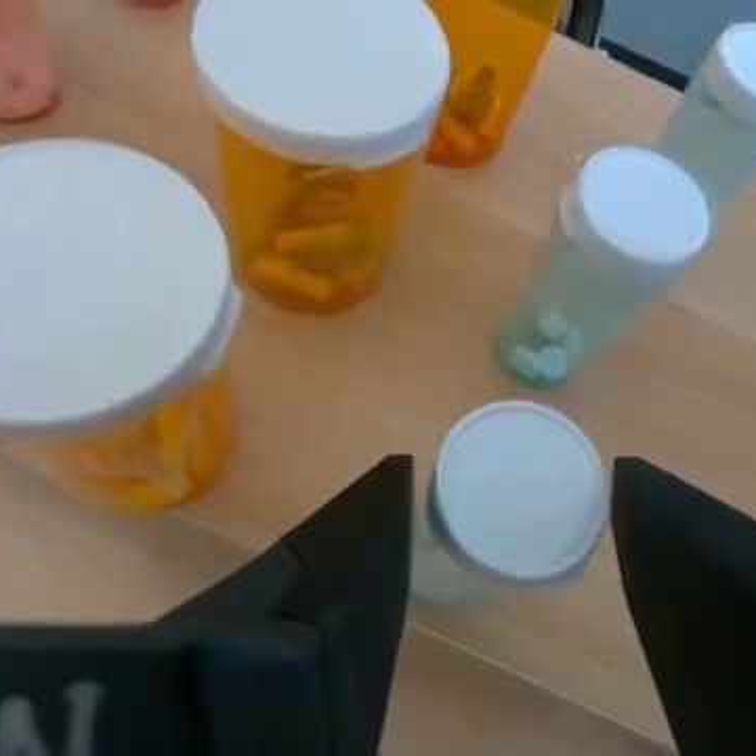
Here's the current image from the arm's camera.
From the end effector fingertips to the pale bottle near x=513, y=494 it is 0.6 cm.
